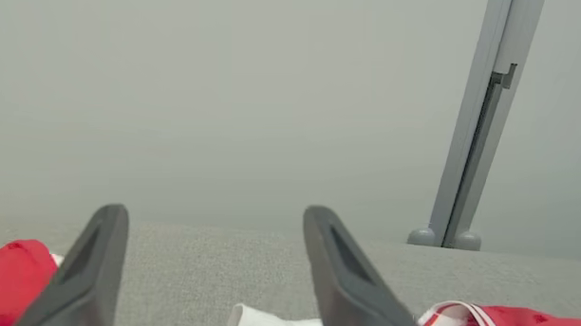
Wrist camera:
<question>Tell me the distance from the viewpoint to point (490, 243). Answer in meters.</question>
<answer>Somewhere near 0.766 m.</answer>
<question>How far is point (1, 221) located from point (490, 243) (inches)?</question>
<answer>About 27.2 in, straight-line.</answer>
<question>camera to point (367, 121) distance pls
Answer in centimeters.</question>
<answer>Somewhere near 69.2 cm.</answer>
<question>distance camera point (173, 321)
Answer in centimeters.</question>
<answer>Somewhere near 30.3 cm.</answer>
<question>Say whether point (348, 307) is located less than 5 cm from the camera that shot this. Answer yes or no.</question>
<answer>no</answer>
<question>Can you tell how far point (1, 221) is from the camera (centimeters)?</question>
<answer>Somewhere near 42.7 cm.</answer>
